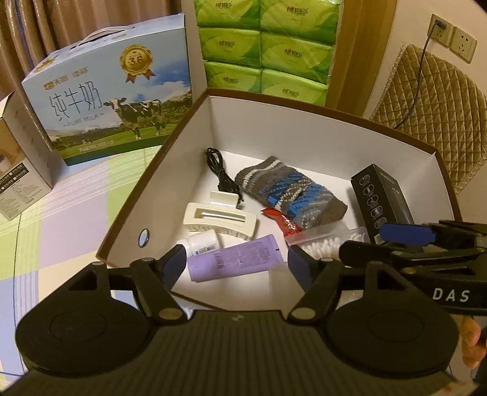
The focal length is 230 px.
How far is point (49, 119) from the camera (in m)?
0.263
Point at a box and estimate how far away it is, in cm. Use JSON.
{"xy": [115, 91], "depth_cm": 27.4}
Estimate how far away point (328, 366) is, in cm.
3.8
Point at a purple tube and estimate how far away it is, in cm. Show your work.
Location: (259, 255)
Edge pixels: (230, 247), (238, 275)
Span in the image = sqrt((238 - 230)^2 + (275 - 247)^2) = 29 px
Actual span: about 3.3 cm
Distance from the camera = focal length * actual span / span in the image = 230 * 3.3 / 29 = 26.2 cm
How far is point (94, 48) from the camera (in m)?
0.211
